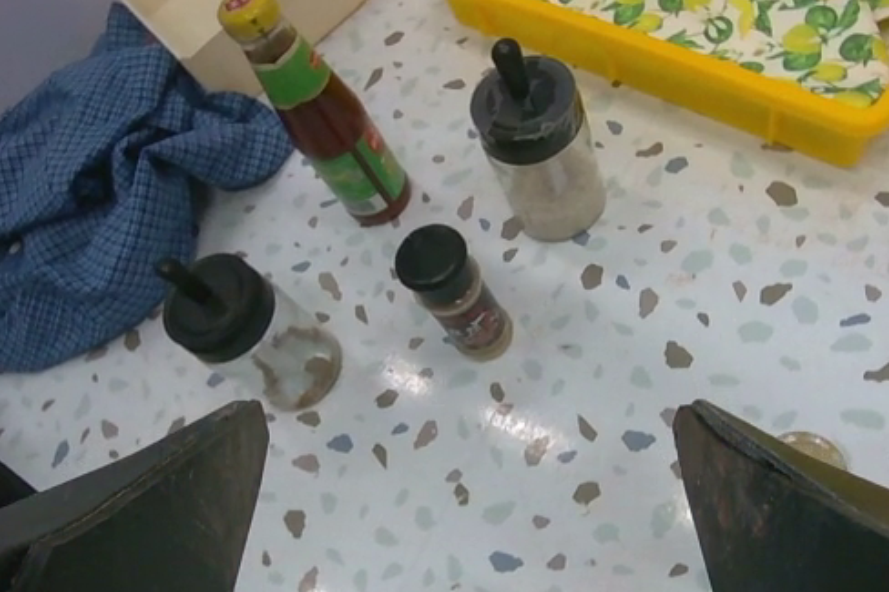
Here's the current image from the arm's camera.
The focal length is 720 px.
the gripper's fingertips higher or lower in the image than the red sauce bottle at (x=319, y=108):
lower
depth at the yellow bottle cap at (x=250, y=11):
382 mm
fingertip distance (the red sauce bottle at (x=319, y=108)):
338 mm
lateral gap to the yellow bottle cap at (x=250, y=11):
119 mm to the left
